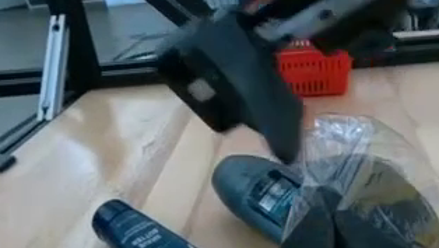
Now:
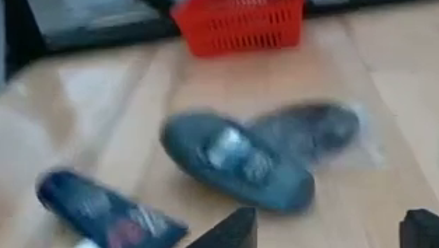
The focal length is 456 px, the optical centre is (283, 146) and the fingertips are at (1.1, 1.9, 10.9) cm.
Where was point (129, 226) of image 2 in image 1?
out of view
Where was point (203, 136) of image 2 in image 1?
[253, 182]
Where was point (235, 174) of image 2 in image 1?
[284, 223]
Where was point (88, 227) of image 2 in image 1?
out of view
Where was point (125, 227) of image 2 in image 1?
out of view
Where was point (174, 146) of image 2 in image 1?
[224, 189]
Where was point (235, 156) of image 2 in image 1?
[284, 204]
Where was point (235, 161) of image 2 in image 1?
[284, 210]
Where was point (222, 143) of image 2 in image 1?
[272, 191]
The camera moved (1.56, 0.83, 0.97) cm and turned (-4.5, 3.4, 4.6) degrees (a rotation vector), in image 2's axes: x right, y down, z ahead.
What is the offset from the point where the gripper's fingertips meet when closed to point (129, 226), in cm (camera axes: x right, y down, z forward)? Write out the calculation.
Match in image 1: out of view, so can't triangulate
Depth ≈ 26.2 cm
Right of the camera = (x − centre x) × depth ÷ focal length = (129 − 283) × 26.2 ÷ 456 = -8.8 cm
Down from the camera = (y − centre y) × depth ÷ focal length = (226 − 146) × 26.2 ÷ 456 = 4.6 cm
From the fingertips = (right, down, depth) − fingertips = (-8.8, 4.6, 26.2) − (1.1, 1.9, 10.9) = (-9.9, 2.7, 15.3) cm
Between the fingers? no
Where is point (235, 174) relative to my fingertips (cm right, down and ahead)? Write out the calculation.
Match in image 1: (284, 223)
Lens distortion: small
Without the rotation = (284, 223) rotated by (4.5, -3.4, -4.6) degrees = (262, 187)
Parallax in x = 262 − 235 = 27 px
Pixels from centre = 262 − 283 = -21 px
Depth = (focal length × move right − pixels from centre × move ahead) ÷ parallax = (456 × 1.56 − (-21) × 0.97) ÷ 27 = (711.36 − (-20.37)) ÷ 27 = 731.73 ÷ 27 = 27.1 cm
Right of the camera = (x − centre x) × depth ÷ focal length = (235 − 283) × 27.1 ÷ 456 = -2.9 cm
Down from the camera = (y − centre y) × depth ÷ focal length = (174 − 146) × 27.1 ÷ 456 = 1.7 cm
From the fingertips = (right, down, depth) − fingertips = (-2.9, 1.7, 27.1) − (1.1, 1.9, 10.9) = (-4.0, -0.2, 16.2) cm
Between the fingers? no
